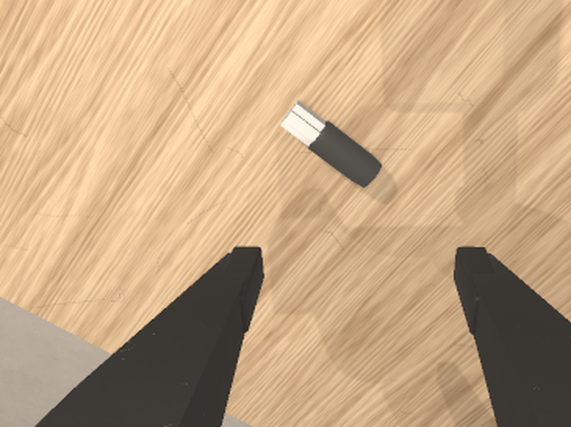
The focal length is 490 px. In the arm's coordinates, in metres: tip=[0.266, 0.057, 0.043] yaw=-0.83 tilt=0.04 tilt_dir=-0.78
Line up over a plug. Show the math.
Plug: pixel (332, 144)
Spot straight below the gripper: (349, 156)
Error right in the picture ≈ -0.007 m
Error up in the picture ≈ 0.005 m
Picture right, in the arm's axes = (cos(yaw), sin(yaw)) = (cos(-0.83), sin(-0.83)) = (0.675, -0.738)
Picture up, in the arm's axes = (-sin(yaw), cos(yaw)) = (0.738, 0.675)
Move = error right × picture right + error up × picture up = -0.007 × (0.675, -0.738) + 0.005 × (0.738, 0.675) = (-0.001, 0.009) m
Goal = tip + move = (0.266, 0.057) + (-0.001, 0.009) = (0.265, 0.066) m
Length of the move = √((-0.001)² + 0.009²) = 0.009 m
Already lined up (within 0.02 m)? 0.009 < 0.02, so yes
